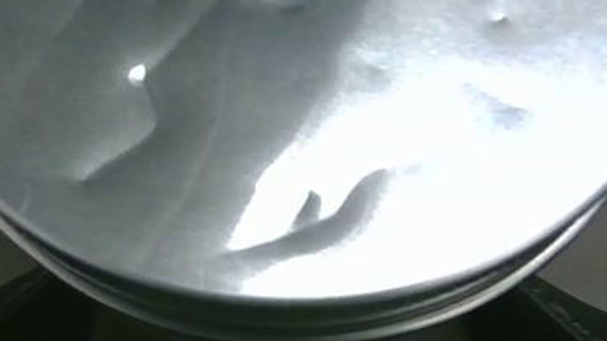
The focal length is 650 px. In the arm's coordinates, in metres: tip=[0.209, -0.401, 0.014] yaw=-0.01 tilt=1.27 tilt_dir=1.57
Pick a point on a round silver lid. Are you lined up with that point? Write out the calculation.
Round silver lid: pixel (283, 42)
Where the gripper would land if lowered straight down: (275, 267)
Gap right in the image ≈ 0.006 m
Gap up in the image ≈ 0.001 m
Image right, in the arm's axes = (cos(yaw), sin(yaw)) = (cos(-0.01), sin(-0.01)) = (1.000, -0.010)
Image up, in the arm's axes = (-sin(yaw), cos(yaw)) = (0.010, 1.000)
Move = gap right × image right + gap up × image up = 0.006 × (1.000, -0.010) + 0.001 × (0.010, 1.000) = (0.006, 0.001) m
Target = tip + move = (0.209, -0.401) + (0.006, 0.001) = (0.215, -0.400) m
Distance to move = √(0.006² + 0.001²) = 0.006 m
Lined up (within 0.02 m)? 0.006 < 0.02, so yes
